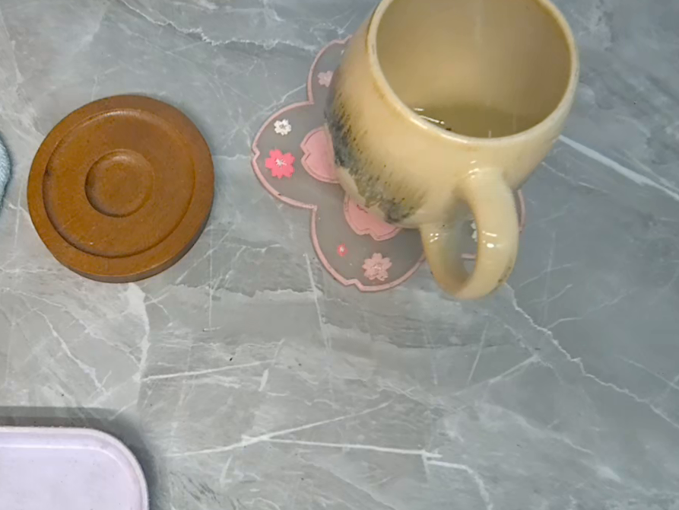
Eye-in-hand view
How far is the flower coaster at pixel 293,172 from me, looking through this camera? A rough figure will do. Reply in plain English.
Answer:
The depth is 31 centimeters.
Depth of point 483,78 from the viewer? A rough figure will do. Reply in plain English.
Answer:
Depth: 30 centimeters.
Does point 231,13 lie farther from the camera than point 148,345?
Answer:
yep
